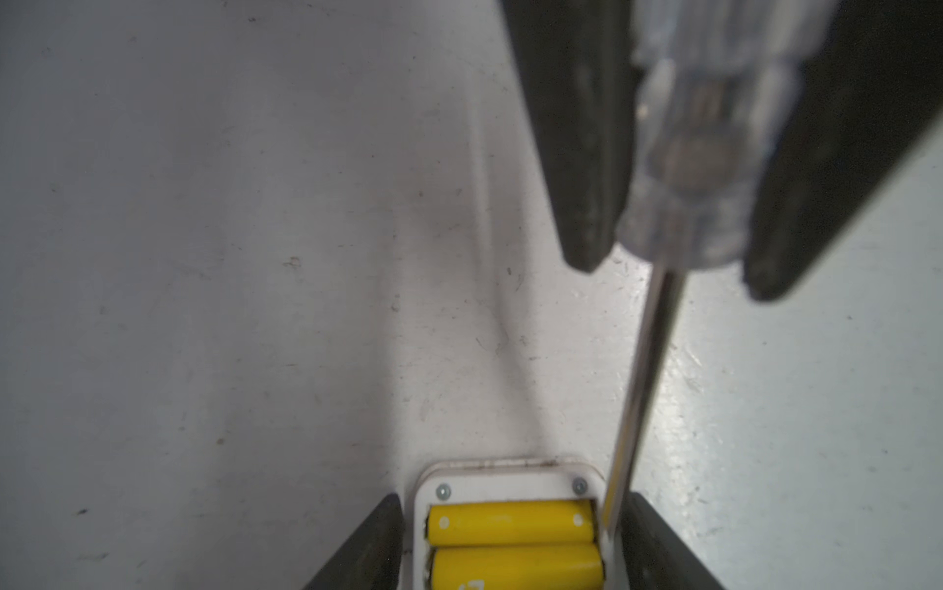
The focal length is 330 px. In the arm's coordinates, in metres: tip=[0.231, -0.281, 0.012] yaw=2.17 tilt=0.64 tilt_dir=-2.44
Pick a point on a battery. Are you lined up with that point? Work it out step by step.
Battery: at (555, 521)
Where the gripper would land if lowered straight down: (504, 514)
Offset right in the image ~ 0.014 m
Offset up in the image ~ 0.000 m
Image right, in the arm's axes = (cos(yaw), sin(yaw)) = (cos(2.17), sin(2.17)) = (-0.564, 0.826)
Image up, in the arm's axes = (-sin(yaw), cos(yaw)) = (-0.826, -0.564)
Move = offset right * image right + offset up * image up = 0.014 * (-0.564, 0.826) + 0.000 * (-0.826, -0.564) = (-0.008, 0.012) m
Goal = tip + move = (0.231, -0.281) + (-0.008, 0.012) = (0.223, -0.269) m
Length of the move = sqrt((-0.008)**2 + 0.012**2) = 0.014 m
Lined up (within 0.02 m)? 0.014 < 0.02, so yes
